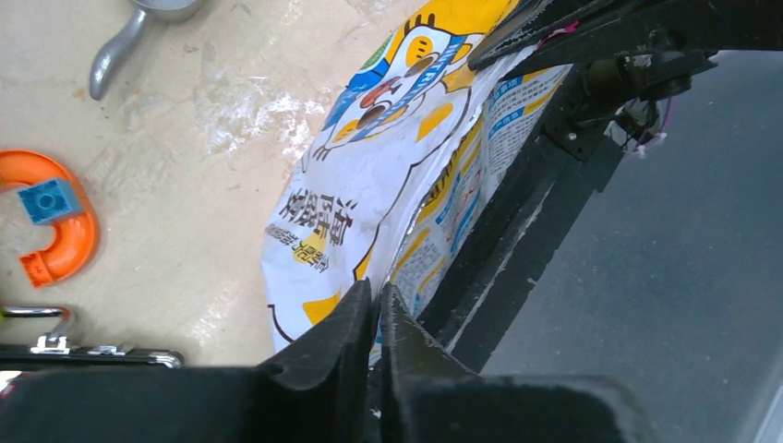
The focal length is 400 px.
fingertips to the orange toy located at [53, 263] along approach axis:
0.133 m
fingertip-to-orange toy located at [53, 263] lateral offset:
left 0.306 m
